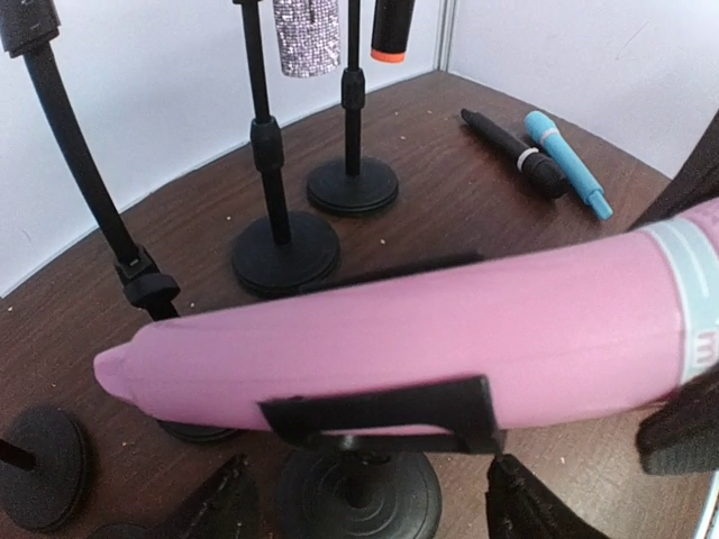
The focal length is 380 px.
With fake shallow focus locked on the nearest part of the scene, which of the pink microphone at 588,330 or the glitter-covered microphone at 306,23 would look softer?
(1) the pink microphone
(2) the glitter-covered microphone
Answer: 2
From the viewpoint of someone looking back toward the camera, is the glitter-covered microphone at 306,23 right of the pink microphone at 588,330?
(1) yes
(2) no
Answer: 1
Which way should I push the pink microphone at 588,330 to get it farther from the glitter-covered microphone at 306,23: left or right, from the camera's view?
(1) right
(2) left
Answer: 1
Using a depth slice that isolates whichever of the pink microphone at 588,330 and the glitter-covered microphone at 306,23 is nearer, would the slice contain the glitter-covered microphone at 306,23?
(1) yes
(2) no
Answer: 2
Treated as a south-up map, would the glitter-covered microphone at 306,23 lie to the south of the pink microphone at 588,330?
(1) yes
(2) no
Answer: 1
